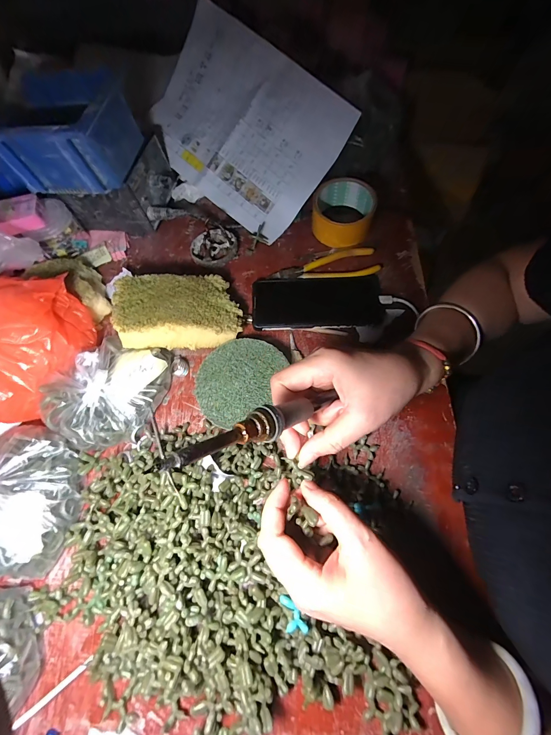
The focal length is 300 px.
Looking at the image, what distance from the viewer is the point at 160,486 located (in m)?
0.287

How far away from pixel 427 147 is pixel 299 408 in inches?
28.07

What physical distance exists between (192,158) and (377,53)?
436 millimetres

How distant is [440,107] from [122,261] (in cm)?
72.5

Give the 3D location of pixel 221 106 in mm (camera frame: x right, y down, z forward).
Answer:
(-85, -408, 470)

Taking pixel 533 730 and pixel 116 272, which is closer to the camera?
pixel 533 730

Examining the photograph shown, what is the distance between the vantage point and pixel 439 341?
10.26 inches

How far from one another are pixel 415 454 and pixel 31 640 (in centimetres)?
39.3

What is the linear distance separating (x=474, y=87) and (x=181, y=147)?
585 millimetres

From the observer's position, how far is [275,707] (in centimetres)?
24.8

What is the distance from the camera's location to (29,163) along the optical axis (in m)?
0.370

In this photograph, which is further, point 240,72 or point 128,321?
point 240,72

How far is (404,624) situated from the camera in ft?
0.625

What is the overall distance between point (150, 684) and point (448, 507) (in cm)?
29.6

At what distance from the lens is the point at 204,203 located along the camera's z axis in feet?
1.641

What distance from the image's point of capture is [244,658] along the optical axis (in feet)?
0.765

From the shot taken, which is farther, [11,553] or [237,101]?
[237,101]

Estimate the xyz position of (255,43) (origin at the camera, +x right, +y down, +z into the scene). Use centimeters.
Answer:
(-2.9, -46.9, 43.4)

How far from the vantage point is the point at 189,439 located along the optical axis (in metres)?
0.335

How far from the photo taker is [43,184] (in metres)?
0.400

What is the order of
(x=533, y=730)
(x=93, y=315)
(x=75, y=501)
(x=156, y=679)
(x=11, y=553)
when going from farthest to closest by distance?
(x=93, y=315)
(x=75, y=501)
(x=11, y=553)
(x=156, y=679)
(x=533, y=730)

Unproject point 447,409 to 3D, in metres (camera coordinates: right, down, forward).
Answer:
(0.194, 0.048, 0.338)

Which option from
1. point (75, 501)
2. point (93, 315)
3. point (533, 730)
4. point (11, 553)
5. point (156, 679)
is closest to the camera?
point (533, 730)
